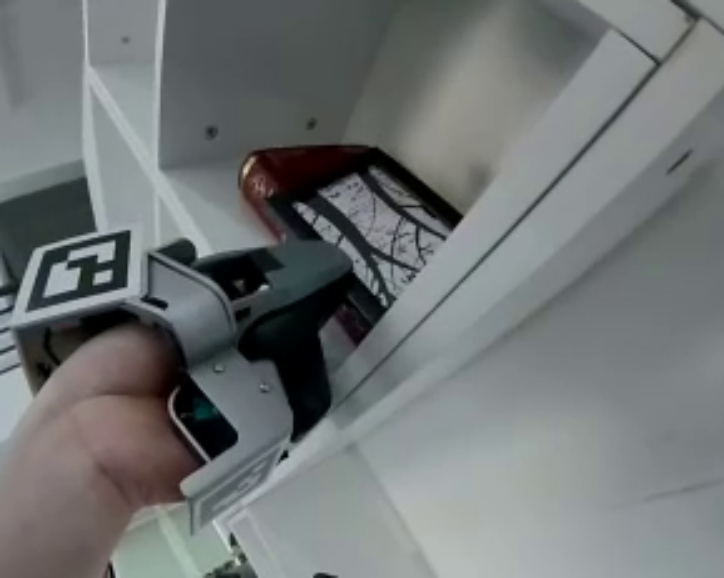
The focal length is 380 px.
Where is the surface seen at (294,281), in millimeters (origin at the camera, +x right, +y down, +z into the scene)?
(-37, -5, 210)

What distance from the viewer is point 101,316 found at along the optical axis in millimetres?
147

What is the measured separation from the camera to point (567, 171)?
11.4 cm

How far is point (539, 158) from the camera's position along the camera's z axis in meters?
0.119

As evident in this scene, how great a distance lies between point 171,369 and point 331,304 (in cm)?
12.0

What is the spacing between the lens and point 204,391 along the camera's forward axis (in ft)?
0.477

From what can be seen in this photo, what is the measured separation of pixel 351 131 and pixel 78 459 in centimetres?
47.0

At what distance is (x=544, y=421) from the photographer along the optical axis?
40.7 cm

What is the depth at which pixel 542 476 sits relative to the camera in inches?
16.41

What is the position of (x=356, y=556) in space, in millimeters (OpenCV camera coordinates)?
(9, 466, 564)

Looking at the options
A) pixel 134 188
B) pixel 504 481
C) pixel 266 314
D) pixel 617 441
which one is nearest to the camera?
pixel 266 314

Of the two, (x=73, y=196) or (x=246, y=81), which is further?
(x=73, y=196)

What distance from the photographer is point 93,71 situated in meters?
0.459

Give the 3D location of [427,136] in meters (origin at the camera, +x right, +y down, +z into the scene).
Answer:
(0.071, -0.164, 0.416)

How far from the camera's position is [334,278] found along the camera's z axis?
9.45 inches

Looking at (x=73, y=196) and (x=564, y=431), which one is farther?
(x=73, y=196)

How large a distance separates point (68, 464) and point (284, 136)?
415mm

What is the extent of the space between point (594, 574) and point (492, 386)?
0.911 ft

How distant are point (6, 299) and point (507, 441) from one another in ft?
11.326

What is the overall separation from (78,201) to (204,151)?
12.597ft

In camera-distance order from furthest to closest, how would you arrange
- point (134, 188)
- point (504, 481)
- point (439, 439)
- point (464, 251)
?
point (134, 188) > point (439, 439) > point (504, 481) > point (464, 251)

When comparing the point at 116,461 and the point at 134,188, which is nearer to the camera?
the point at 116,461

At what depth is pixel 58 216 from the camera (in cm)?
296.2
